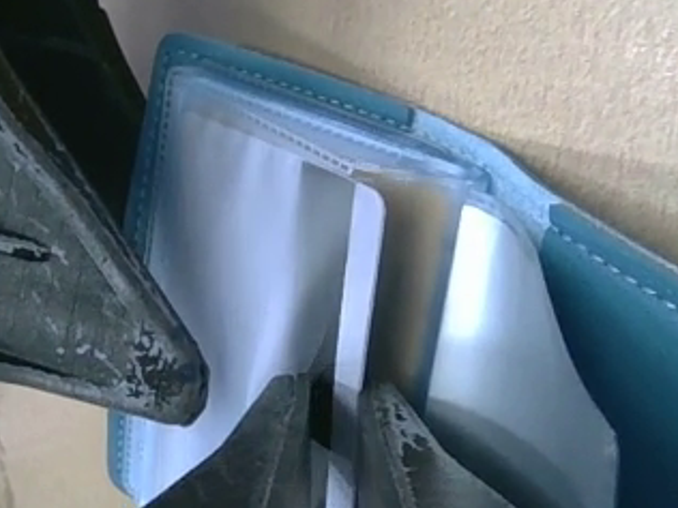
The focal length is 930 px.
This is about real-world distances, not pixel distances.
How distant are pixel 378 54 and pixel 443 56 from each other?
0.016 m

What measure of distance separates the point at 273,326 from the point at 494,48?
5.6 centimetres

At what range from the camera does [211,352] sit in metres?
0.167

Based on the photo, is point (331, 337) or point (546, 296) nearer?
point (546, 296)

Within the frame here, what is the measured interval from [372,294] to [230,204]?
0.040 meters

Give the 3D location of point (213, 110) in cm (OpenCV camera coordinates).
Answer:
(-2.2, -2.5, 16.4)

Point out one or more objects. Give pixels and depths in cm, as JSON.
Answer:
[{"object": "thin white card", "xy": [355, 296], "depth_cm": 13.3}]

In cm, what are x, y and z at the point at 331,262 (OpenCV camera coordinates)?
(-0.1, 0.1, 14.1)

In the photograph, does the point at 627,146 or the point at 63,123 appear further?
the point at 63,123

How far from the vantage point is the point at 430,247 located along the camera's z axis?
131mm

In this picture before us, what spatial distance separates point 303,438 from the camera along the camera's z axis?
12.7 cm

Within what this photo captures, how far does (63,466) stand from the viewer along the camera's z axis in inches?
11.69

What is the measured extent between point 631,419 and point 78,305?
0.085m

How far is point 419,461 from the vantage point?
0.104 m

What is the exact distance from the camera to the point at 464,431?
0.417 feet

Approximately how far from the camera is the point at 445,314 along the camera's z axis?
129 millimetres

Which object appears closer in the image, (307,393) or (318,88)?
(307,393)

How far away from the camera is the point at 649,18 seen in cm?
11.4
